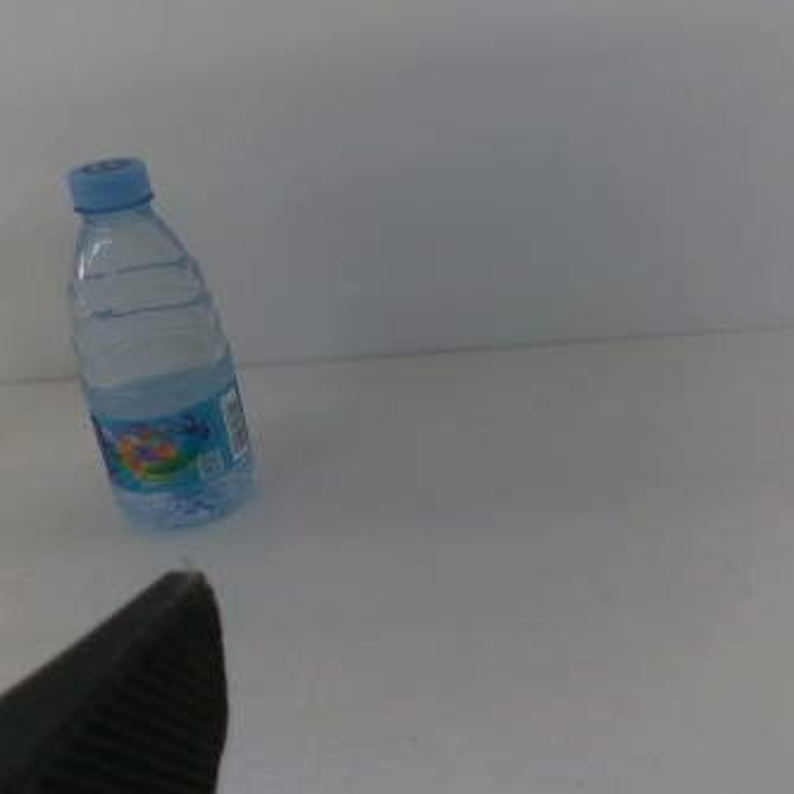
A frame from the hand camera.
### The bottle located at [151, 344] on the left side of the tool?
Yes.

### How far does the TCP still need to travel forward to reach the level of the bottle located at [151, 344]?
34.7 cm.

